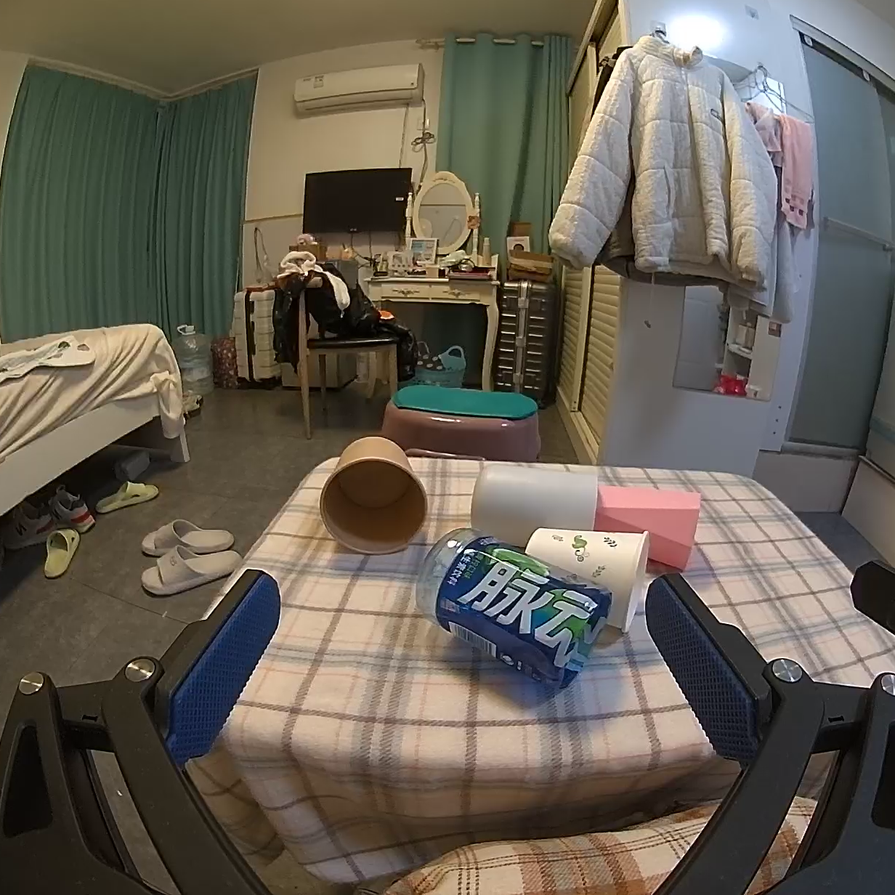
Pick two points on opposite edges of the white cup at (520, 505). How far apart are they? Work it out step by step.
Actual size ≈ 10.3 cm
Edges: (471, 502), (596, 510)
Size in pixels = √((596 − 471)² + (510 − 502)²) = 125 px
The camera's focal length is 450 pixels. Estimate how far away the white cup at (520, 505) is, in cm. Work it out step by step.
Depth = focal length × actual size ÷ size in pixels = 450 × 10.3 ÷ 125 = 37.1 cm
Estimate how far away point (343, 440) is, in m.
2.003
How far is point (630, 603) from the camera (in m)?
0.269
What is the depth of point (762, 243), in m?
0.877
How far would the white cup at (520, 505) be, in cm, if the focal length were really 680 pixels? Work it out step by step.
Depth = focal length × actual size ÷ size in pixels = 680 × 10.3 ÷ 125 = 56.0 cm
